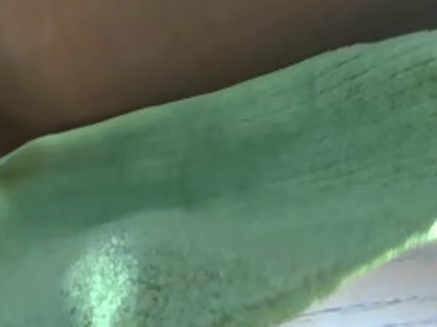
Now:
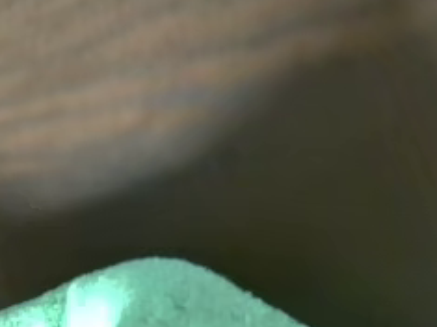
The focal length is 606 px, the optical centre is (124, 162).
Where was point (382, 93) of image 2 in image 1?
out of view
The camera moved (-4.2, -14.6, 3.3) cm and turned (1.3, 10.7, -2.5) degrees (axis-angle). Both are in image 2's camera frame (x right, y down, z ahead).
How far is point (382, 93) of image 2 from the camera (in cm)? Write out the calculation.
Same point in image 1: out of view, so can't triangulate
Depth ~ 25.7 cm
